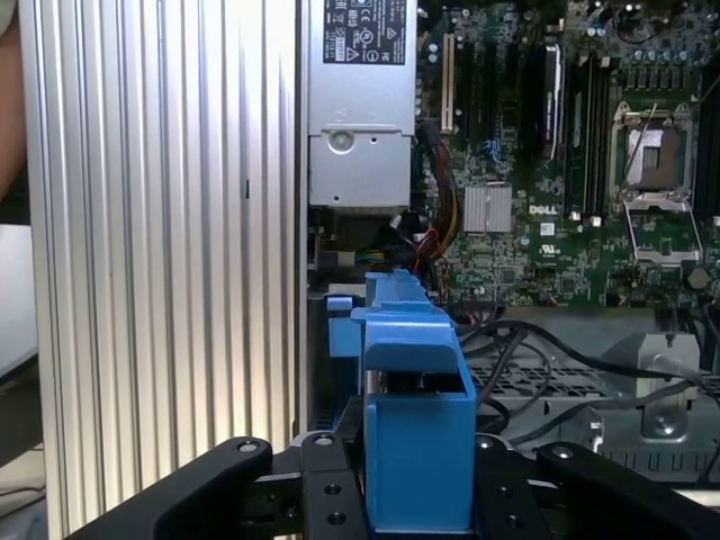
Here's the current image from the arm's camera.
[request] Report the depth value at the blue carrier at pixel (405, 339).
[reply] 95 mm, roughly.
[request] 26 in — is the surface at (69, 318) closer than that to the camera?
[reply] Yep
